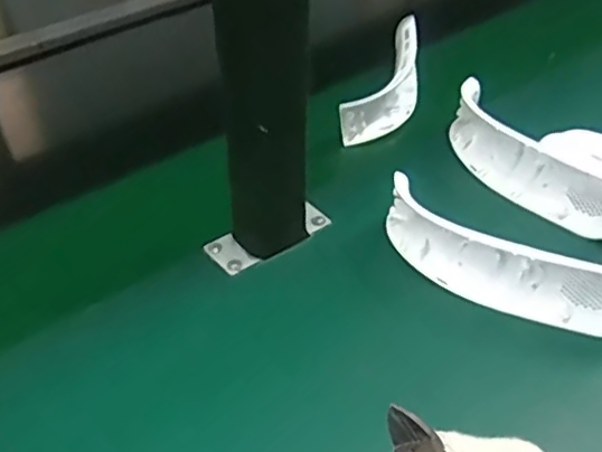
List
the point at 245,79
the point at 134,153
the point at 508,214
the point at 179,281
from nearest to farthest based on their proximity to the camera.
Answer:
the point at 245,79 < the point at 179,281 < the point at 508,214 < the point at 134,153

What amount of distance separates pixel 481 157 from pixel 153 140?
1.01m

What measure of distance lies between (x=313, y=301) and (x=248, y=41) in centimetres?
18.2

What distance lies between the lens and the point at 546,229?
0.55 metres

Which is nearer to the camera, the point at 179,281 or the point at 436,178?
the point at 179,281

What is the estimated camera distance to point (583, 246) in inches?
20.75

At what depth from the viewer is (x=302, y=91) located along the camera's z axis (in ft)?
1.45

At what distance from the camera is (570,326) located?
458mm

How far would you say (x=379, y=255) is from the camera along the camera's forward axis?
1.679 ft

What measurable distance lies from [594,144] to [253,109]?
0.28 m

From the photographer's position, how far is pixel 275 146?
0.47m

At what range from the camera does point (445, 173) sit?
24.01 inches

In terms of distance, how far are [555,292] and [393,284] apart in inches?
4.45

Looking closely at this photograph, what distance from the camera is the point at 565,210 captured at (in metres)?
0.55

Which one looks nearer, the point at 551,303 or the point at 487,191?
the point at 551,303

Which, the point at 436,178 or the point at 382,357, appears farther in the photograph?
the point at 436,178

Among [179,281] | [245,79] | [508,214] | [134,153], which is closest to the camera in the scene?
[245,79]

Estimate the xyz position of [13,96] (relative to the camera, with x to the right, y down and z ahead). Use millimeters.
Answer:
(-1104, -487, 2577)

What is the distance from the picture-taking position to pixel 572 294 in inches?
18.16

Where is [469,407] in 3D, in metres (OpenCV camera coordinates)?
(0.115, 0.125, 0.439)

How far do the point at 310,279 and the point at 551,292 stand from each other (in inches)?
6.78

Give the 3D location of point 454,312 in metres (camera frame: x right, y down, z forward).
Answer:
(0.110, 0.063, 0.466)

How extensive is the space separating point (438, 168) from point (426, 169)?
10 mm
